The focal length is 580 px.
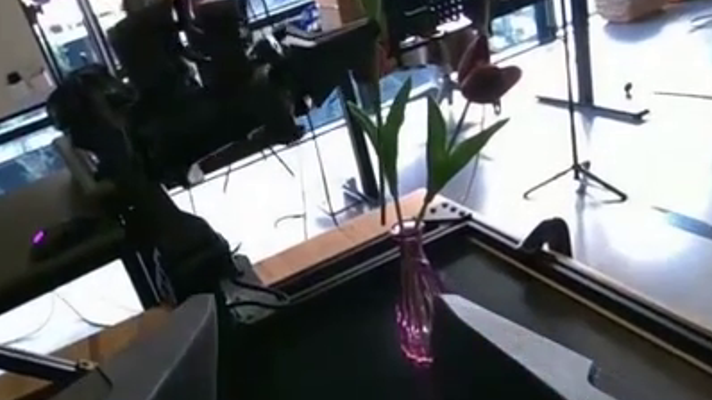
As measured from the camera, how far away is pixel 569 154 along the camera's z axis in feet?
10.22

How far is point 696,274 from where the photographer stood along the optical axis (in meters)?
2.04

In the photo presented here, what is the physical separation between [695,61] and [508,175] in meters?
1.58

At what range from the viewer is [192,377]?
7.8 centimetres

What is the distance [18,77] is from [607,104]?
3255 millimetres

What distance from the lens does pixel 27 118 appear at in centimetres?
289.5

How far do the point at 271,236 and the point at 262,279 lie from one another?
2.07 metres

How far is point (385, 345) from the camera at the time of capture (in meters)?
0.66

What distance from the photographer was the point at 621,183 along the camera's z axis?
272.2 cm

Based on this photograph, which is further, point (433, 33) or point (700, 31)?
point (700, 31)

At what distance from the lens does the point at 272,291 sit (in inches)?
30.14

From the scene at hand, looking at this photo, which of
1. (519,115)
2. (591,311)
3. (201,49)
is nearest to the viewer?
(201,49)

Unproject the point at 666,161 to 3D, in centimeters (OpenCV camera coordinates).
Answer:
(137.6, -16.9, 279.1)

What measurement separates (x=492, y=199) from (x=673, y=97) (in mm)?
1344

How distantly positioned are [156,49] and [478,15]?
7.678 feet

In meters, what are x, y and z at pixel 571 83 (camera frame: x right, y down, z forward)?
(1.196, -0.657, 3.463)

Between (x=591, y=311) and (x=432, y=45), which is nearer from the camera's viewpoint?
(x=591, y=311)

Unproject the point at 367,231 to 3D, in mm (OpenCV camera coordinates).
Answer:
(15, 48, 894)

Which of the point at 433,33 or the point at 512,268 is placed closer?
the point at 512,268

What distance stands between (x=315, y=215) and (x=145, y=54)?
2.51m

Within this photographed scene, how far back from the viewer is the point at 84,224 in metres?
1.00

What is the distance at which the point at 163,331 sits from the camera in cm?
8.1

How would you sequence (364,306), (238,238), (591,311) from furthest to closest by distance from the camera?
1. (238,238)
2. (364,306)
3. (591,311)
